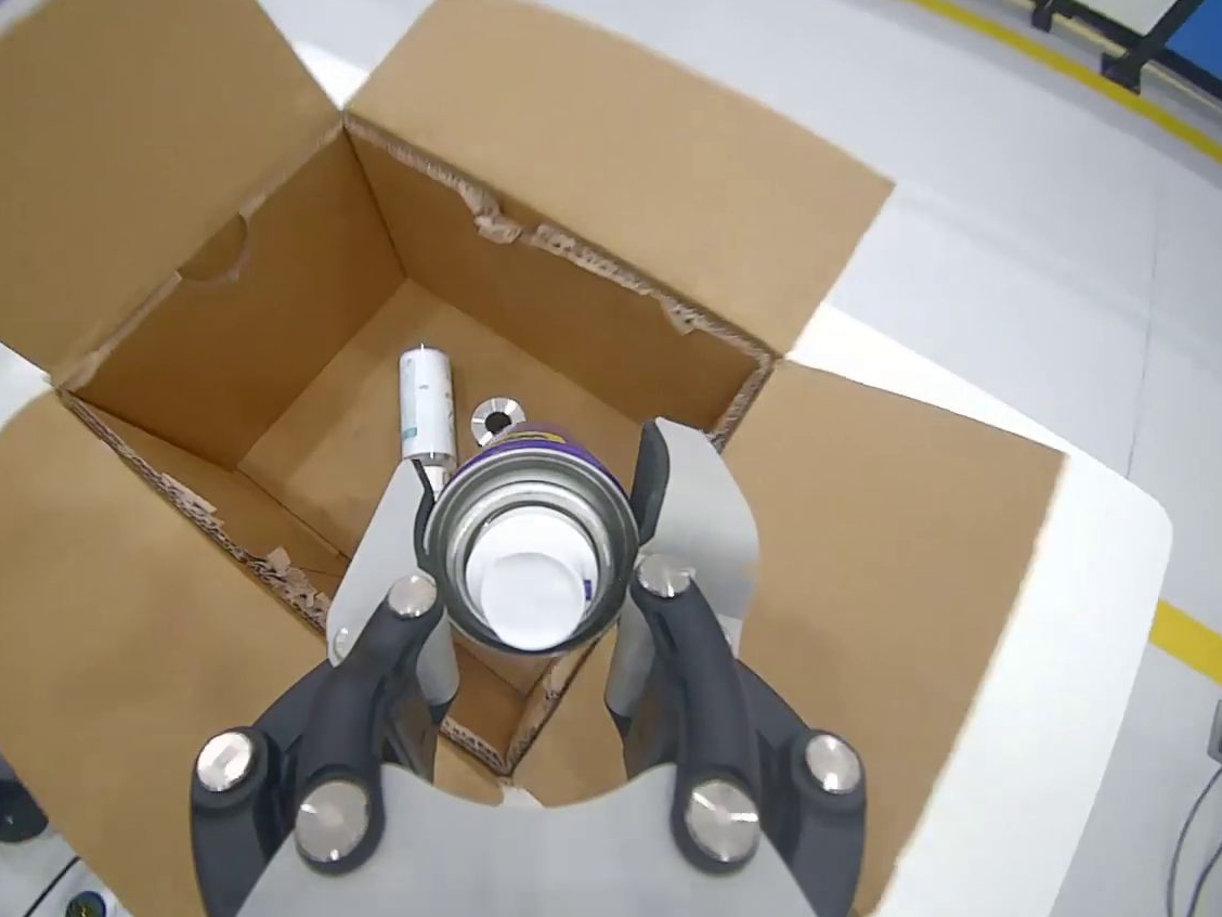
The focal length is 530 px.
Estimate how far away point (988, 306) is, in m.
1.157
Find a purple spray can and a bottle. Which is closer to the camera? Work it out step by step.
Purple spray can: at (531, 530), depth ~ 9.0 cm
Bottle: at (427, 400), depth ~ 37.7 cm
Depths: 9.0 < 37.7
Closer: purple spray can
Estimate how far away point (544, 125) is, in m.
0.295
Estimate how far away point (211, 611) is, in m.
0.216
